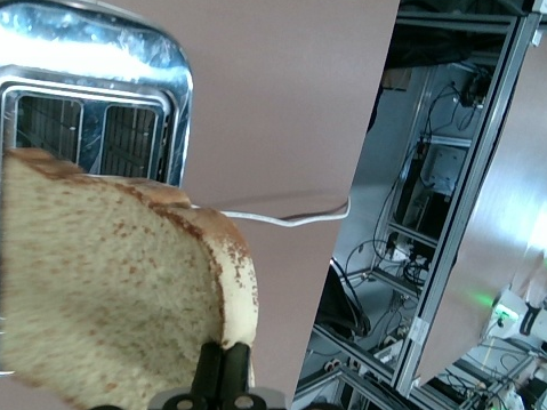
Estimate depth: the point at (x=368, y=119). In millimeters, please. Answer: ~773 mm.
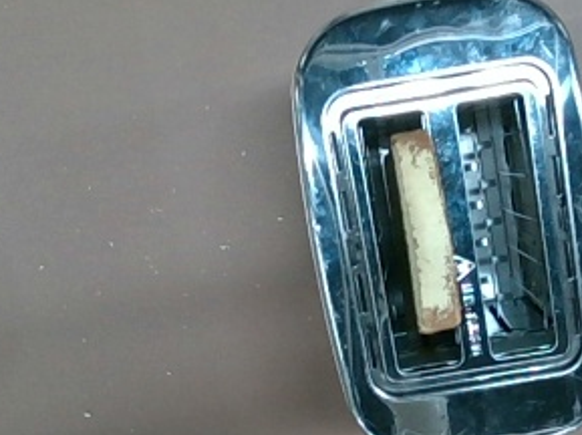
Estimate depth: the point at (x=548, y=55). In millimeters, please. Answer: ~393 mm.
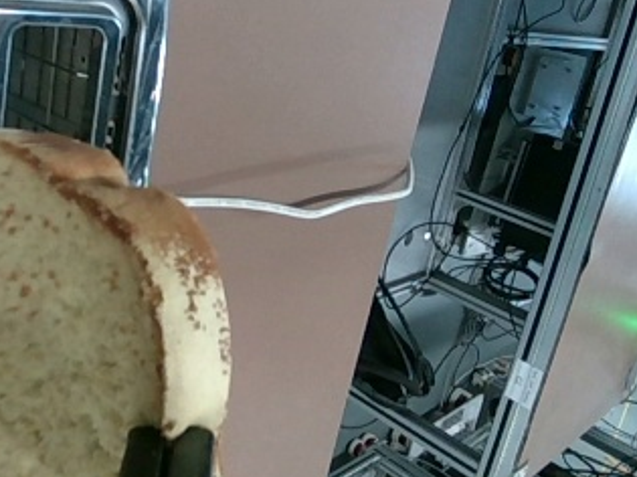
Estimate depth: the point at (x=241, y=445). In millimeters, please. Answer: ~761 mm.
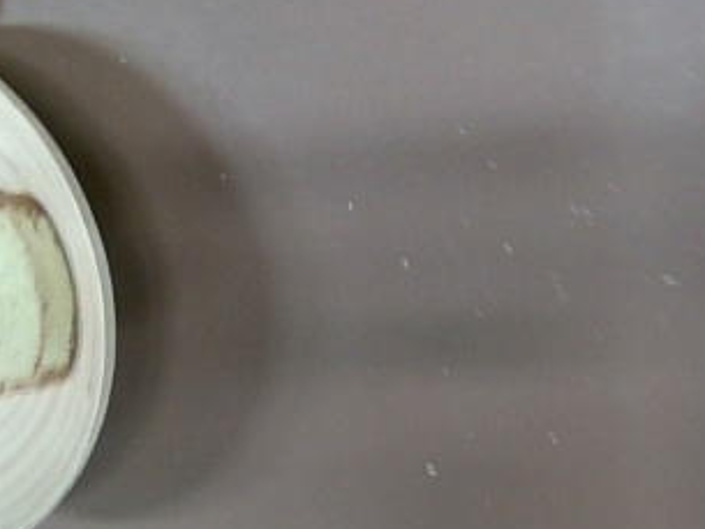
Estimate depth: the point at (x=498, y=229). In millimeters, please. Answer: ~472 mm.
